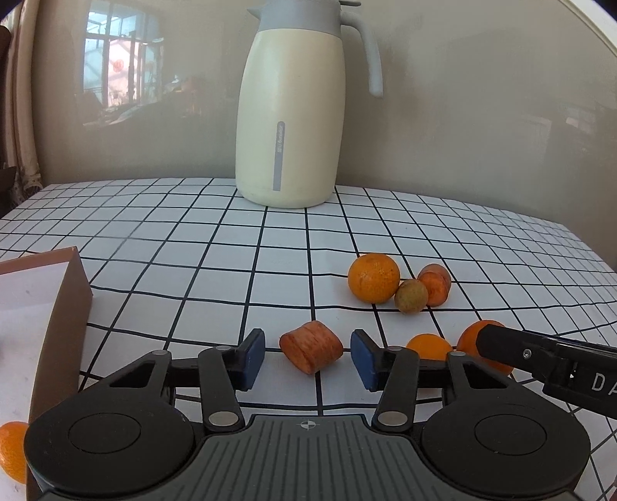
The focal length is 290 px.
- the cut carrot chunk real width: 0.029 m.
- camera range to the small orange: 0.149 m.
- depth order the cream jug vs the small brownish round fruit - farther: The cream jug.
